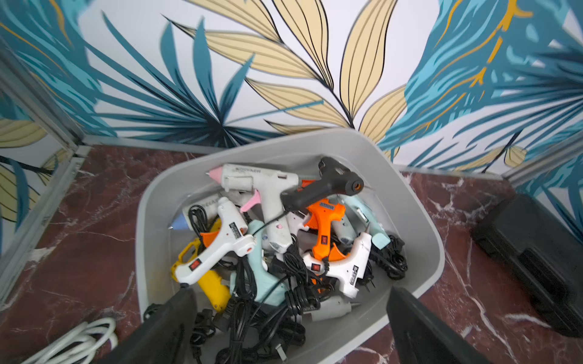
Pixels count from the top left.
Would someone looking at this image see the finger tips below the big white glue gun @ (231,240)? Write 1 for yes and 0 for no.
1.
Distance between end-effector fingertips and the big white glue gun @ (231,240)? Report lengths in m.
0.224 m.
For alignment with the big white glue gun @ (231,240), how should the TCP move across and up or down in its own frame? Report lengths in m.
Left by 0.087 m / down by 0.121 m.
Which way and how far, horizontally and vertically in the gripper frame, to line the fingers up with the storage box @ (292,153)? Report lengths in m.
Right by 0.004 m / down by 0.061 m.
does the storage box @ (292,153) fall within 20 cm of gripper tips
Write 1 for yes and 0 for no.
0
